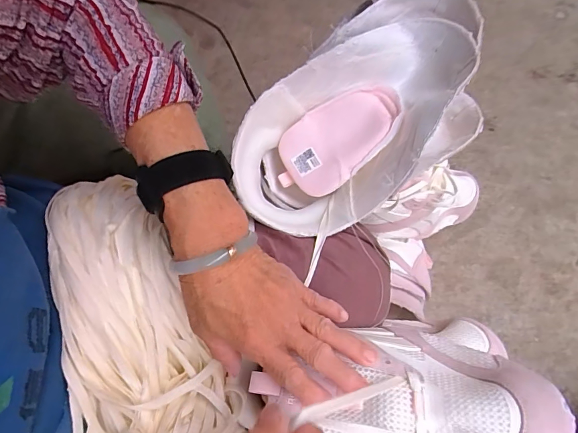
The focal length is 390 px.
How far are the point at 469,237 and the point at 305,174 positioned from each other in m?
0.50

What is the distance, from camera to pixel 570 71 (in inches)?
38.33

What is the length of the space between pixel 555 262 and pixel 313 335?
0.68 m

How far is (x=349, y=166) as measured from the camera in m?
0.39

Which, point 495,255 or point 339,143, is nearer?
point 339,143

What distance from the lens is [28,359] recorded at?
238mm

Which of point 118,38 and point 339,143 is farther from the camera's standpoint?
point 339,143

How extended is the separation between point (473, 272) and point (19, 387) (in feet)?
2.42

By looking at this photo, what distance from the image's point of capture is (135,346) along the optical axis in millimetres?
305

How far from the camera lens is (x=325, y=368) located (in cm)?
28.0

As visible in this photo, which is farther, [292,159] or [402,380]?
[292,159]

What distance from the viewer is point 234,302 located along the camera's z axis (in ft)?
0.87

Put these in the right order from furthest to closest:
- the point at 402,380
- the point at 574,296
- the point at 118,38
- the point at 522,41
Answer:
the point at 522,41, the point at 574,296, the point at 402,380, the point at 118,38

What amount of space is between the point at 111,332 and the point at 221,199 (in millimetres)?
143

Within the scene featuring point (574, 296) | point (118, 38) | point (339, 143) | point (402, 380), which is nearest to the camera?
point (118, 38)

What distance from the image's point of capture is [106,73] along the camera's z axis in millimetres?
253

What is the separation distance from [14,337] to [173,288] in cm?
11.8

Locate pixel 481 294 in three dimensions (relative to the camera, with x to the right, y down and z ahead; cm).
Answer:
(34.8, 14.5, 74.1)

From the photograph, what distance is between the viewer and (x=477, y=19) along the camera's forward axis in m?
0.36

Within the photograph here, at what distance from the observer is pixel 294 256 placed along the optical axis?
0.36 metres

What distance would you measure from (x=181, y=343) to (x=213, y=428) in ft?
0.24

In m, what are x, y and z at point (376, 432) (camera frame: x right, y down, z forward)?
(0.059, 0.148, 0.264)

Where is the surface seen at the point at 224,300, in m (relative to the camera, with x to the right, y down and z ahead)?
(-0.045, 0.058, 0.262)
